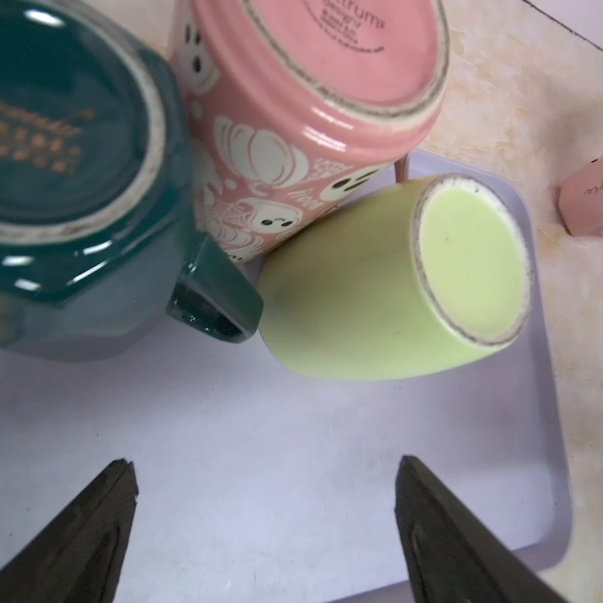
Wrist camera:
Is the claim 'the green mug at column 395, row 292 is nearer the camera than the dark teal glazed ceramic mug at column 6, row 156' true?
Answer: no
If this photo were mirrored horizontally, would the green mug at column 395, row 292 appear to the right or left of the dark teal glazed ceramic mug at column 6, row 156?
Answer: left
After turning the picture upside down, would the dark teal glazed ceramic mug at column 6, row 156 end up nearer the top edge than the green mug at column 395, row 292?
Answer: no
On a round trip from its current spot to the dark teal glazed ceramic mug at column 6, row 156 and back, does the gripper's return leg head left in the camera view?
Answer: no
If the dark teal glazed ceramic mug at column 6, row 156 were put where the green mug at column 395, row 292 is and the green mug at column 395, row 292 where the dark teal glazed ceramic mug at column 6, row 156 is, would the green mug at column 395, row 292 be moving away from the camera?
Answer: no
